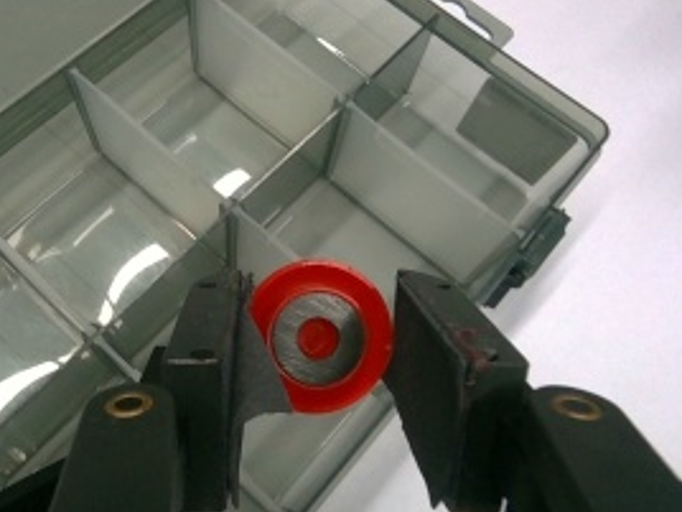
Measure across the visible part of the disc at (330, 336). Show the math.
Real size ≈ 2.4 cm
Endpoints: (297, 263), (359, 398)
Size in pixels = sqrt((359 - 297)^2 + (398 - 263)^2) = 149 px
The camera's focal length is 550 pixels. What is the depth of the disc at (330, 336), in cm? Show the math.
Depth = focal length * real size / size in pixels = 550 * 2.4 / 149 = 8.9 cm
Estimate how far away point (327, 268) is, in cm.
9.2
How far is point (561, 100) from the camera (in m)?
0.170
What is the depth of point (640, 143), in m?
0.216
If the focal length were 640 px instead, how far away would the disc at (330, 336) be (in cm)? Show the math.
Depth = focal length * real size / size in pixels = 640 * 2.4 / 149 = 10.3 cm
